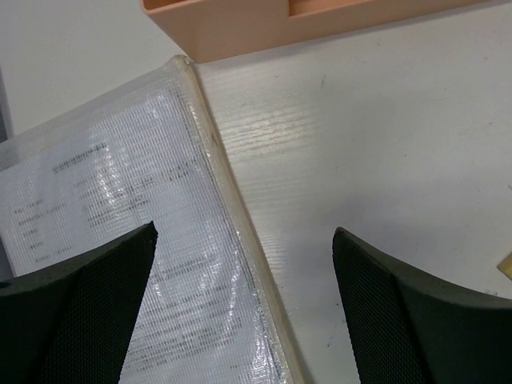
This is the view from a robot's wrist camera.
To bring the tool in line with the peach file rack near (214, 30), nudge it left.
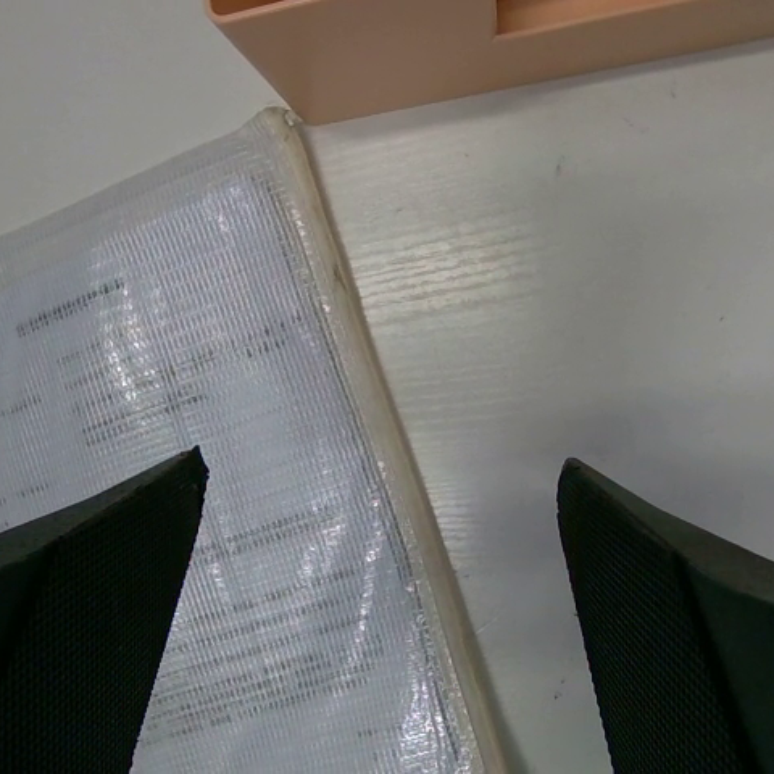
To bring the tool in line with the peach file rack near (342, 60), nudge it left.
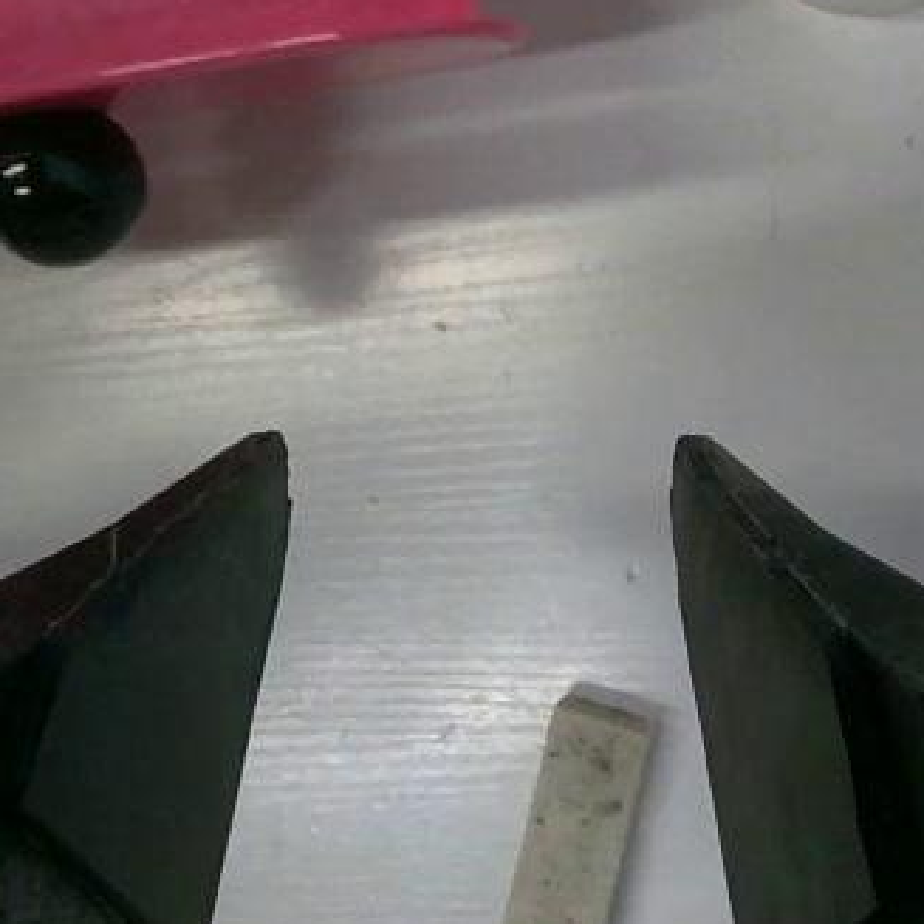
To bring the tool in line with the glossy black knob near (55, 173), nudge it left.
